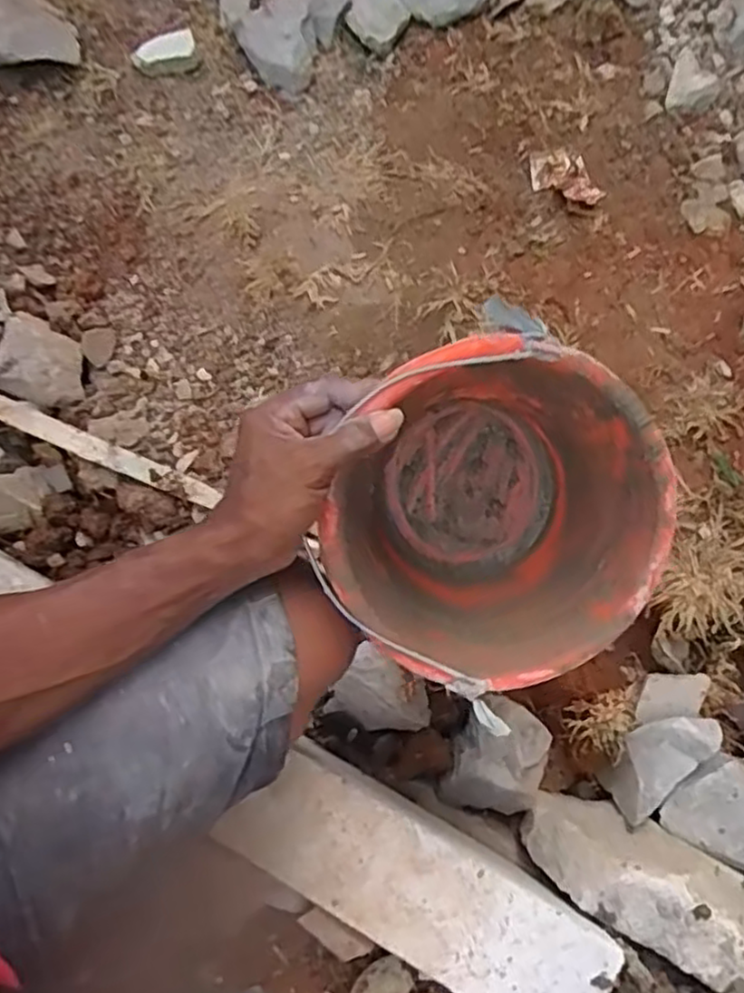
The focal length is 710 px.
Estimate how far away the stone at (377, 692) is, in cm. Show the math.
Edge pixels: (343, 674), (428, 727)
True span ≈ 11.0 cm
Apparent span = √((428 - 343)² + (727 - 674)²) = 100 px
Distance = focal length × true span / apparent span = 710 × 11.0 / 100 = 78.1 cm
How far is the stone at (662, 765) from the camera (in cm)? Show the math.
Edge pixels: (620, 813), (718, 722)
True span ≈ 14.8 cm
Apparent span = √((718 - 620)² + (813 - 722)²) = 134 px
Distance = focal length × true span / apparent span = 710 × 14.8 / 134 = 78.4 cm
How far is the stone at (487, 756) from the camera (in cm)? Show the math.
Edge pixels: (504, 696), (463, 809)
True span ≈ 13.6 cm
Apparent span = √((504 - 463)² + (809 - 696)²) = 120 px
Distance = focal length × true span / apparent span = 710 × 13.6 / 120 = 80.5 cm
